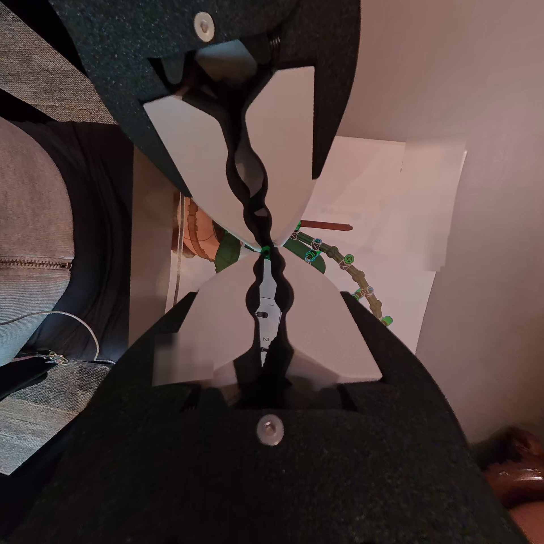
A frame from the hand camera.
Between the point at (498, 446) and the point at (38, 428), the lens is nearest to the point at (498, 446).
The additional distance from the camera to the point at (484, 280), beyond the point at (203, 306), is 5.5 cm.
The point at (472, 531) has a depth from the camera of 3.7 cm.
